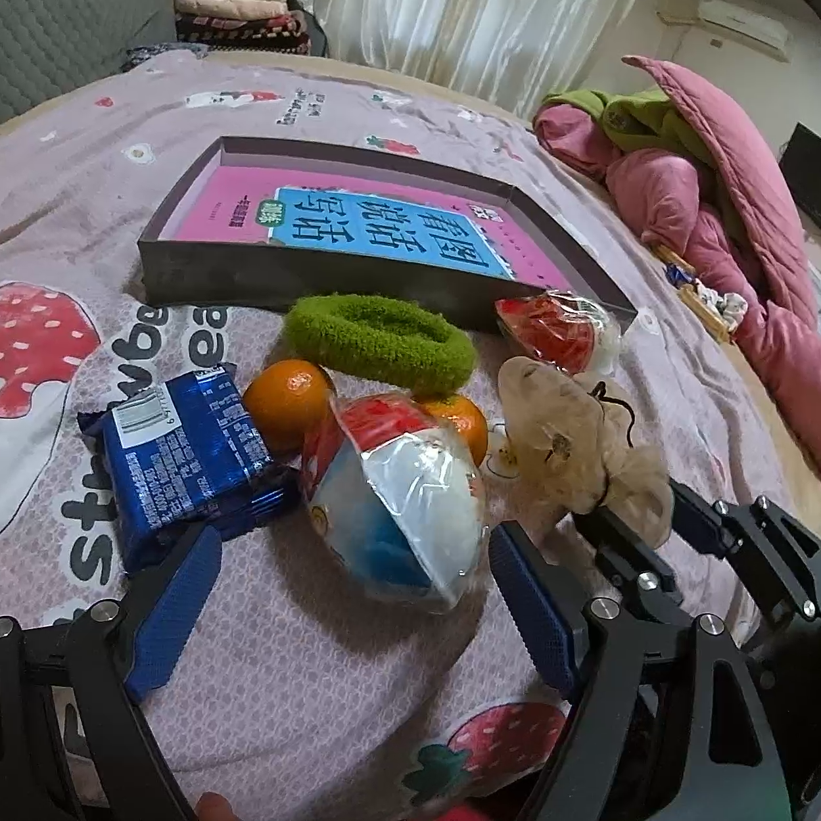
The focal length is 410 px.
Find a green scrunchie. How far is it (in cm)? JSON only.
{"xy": [379, 342], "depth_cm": 14.1}
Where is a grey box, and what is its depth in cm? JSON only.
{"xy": [300, 282], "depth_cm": 18.4}
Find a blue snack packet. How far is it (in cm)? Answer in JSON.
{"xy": [182, 453], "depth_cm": 11.8}
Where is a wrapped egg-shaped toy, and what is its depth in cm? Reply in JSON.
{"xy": [399, 493], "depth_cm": 10.0}
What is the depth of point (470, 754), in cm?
10.3
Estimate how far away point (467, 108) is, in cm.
74.8
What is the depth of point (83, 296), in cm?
16.2
